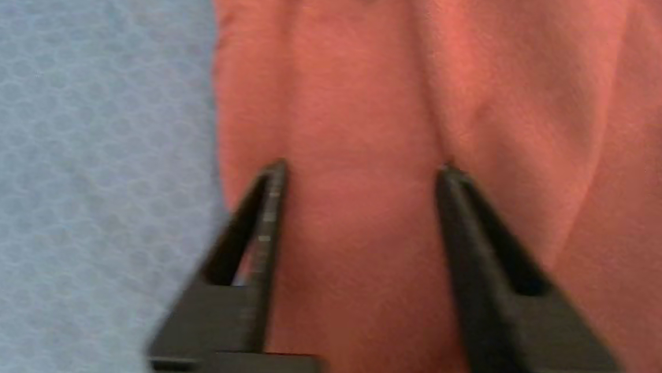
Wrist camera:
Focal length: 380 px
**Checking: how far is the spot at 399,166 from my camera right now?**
About 111 millimeters.

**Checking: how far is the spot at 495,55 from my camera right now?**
About 115 millimeters.

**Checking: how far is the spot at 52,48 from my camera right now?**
About 127 millimeters.

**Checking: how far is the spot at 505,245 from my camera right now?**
About 83 millimeters.

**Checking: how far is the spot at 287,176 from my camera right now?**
About 108 millimeters.

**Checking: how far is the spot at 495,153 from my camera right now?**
About 109 millimeters.

